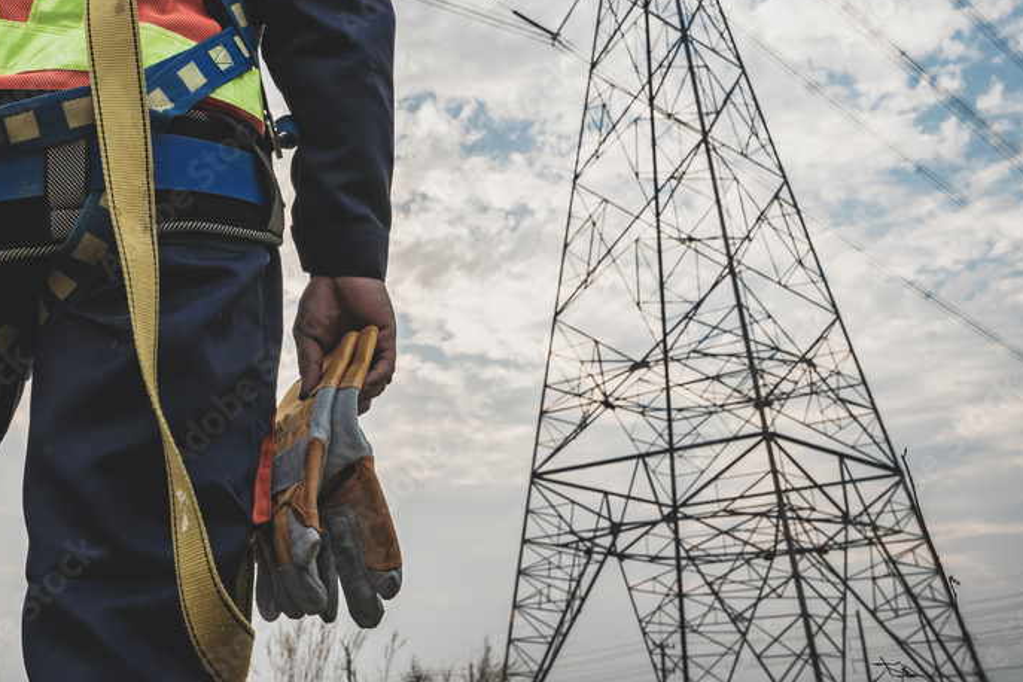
### What's the camera depth reading for the leather work glove at <358, 501>?
137 cm.

### Estimate how far the leather work glove at <358, 501> lies from the spot at pixel <81, 422> in the physical scene.
29 cm.

### what is distance of the spot at pixel <81, 422> to the camera
121 cm.

### Tell me how far into the scene the spot at pixel <103, 347> sits, measured from the camera.
122 cm.

